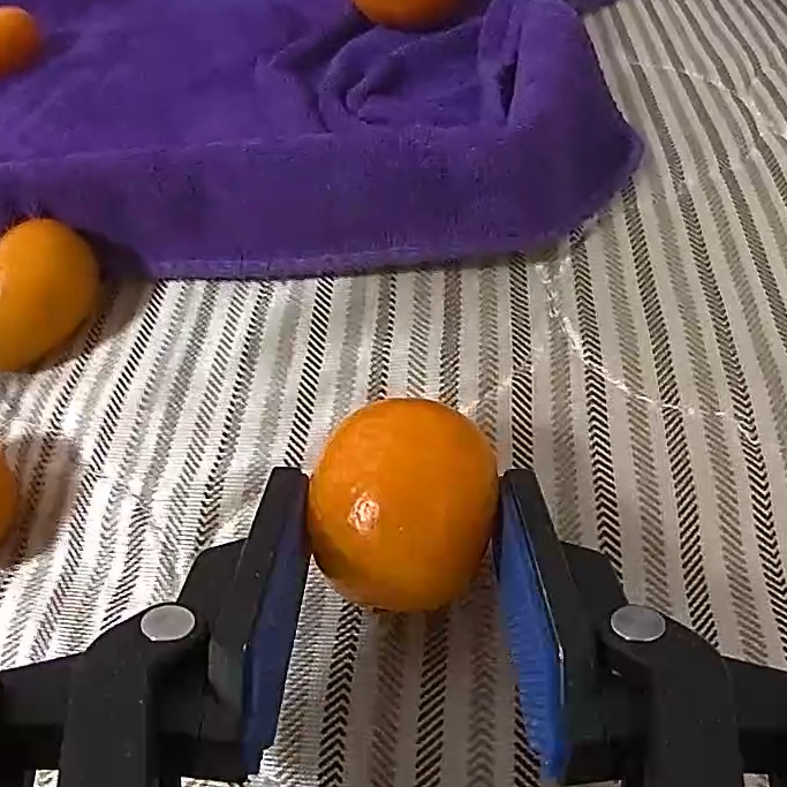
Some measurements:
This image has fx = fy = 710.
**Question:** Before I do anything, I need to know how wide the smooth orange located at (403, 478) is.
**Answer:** 3 cm.

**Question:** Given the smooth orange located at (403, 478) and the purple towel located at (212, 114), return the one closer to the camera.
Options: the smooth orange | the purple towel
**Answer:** the smooth orange

